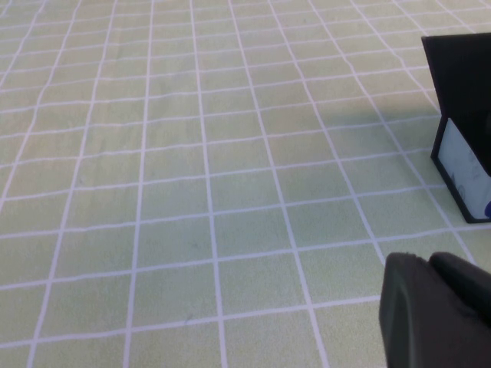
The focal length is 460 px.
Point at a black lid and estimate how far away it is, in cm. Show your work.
Position in the image: (459, 59)
Edges: (456, 35), (460, 114)
Size in the image = √((460 - 456)² + (114 - 35)²) = 79 px
Actual size ≈ 5.3 cm
Depth = focal length · actual size / size in the image = 460 · 5.3 / 79 = 30.9 cm
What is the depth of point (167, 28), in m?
0.572
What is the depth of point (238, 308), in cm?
27.4
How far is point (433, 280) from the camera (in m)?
0.095
